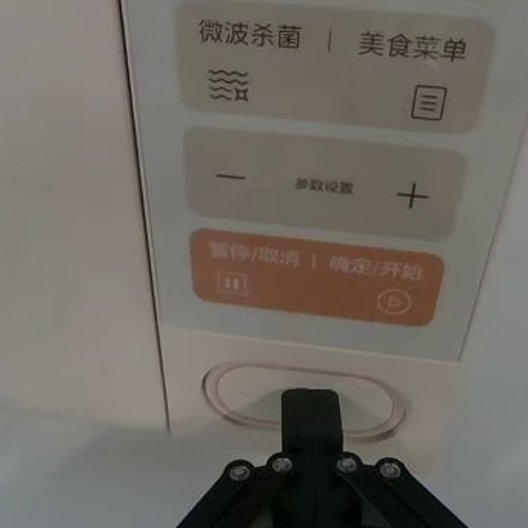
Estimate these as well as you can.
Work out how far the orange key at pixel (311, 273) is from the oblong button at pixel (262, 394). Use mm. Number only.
49
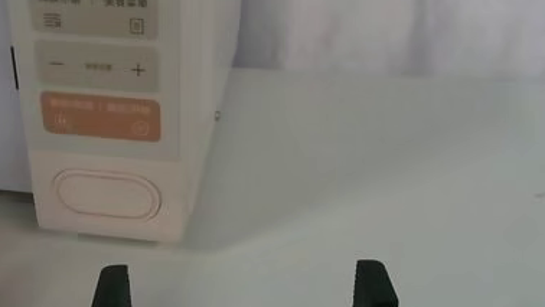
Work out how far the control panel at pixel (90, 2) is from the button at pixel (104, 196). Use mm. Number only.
104
